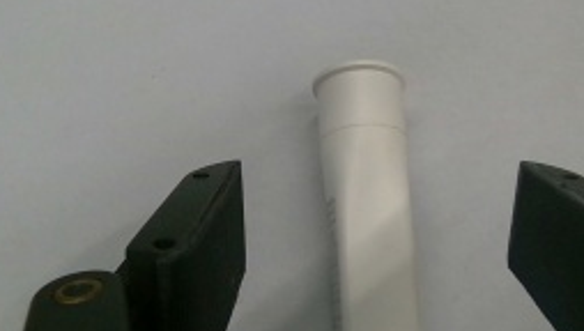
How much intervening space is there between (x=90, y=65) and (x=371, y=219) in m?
0.10

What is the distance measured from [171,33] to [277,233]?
2.91 inches

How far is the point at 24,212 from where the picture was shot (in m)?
0.14

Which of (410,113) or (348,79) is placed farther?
(410,113)

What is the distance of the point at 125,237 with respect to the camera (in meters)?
0.14

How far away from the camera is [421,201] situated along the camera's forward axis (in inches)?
5.82

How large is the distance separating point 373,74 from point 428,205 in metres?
0.04

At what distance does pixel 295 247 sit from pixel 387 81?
0.173 ft

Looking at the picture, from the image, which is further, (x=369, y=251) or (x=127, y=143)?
(x=127, y=143)

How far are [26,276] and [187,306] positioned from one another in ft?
0.27

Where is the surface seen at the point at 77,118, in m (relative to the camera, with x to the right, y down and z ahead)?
(-0.062, -0.014, 0.155)

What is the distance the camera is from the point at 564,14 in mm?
176

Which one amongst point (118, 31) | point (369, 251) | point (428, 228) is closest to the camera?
point (369, 251)

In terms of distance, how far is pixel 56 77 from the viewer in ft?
0.52

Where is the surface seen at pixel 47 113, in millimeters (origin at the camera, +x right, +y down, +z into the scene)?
(-71, -15, 155)

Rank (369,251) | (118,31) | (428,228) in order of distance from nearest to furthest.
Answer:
(369,251)
(428,228)
(118,31)

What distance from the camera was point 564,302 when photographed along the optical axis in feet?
0.27

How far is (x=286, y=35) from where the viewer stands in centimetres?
16.8

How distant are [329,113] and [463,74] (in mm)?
59

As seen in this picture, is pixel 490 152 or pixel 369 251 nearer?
pixel 369 251

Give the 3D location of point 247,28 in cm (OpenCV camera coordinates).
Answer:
(-1.4, -4.4, 16.8)

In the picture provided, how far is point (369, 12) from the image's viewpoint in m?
0.17

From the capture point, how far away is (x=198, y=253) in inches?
3.05
